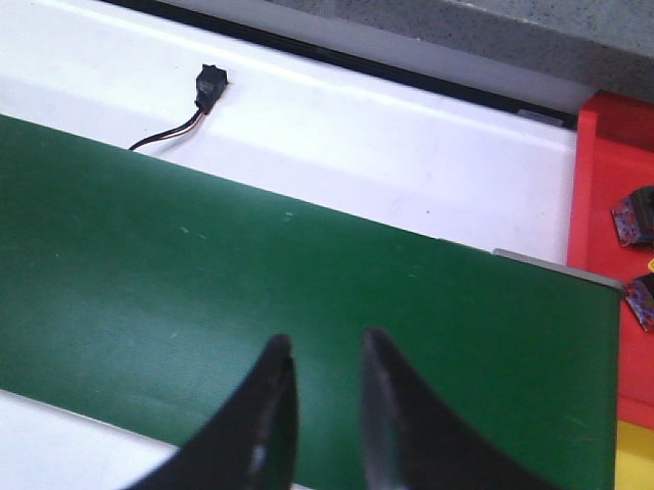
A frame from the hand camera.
**Question:** The distance from the gripper fingertips to the red plastic tray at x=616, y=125 is what? Tell me briefly.
**Answer:** 387 millimetres away.

**Question:** How much more must the gripper move forward for its fingers to be level with the green conveyor belt? Tell me briefly.
**Answer:** Looks like 160 millimetres.

**Question:** Left of the end effector or right of it, where's the green conveyor belt? Answer in a sentence.
**Answer:** It's left for the green conveyor belt.

